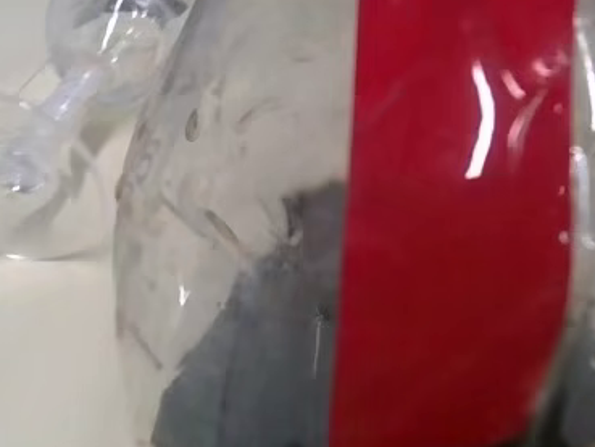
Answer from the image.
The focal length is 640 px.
Input: Compute the norm of the vector from the spot at pixel x=394, y=391 to the spot at pixel x=542, y=334. [centimetres]
Output: 2.0 centimeters
Input: Distance of the spot at pixel x=542, y=334 from the lens?
[A] 7.1 centimeters
[B] 15.1 centimeters
Output: [A] 7.1 centimeters
Input: Report the depth value at the spot at pixel x=2, y=380.
[A] 21.6 centimeters
[B] 12.8 centimeters
Output: [A] 21.6 centimeters
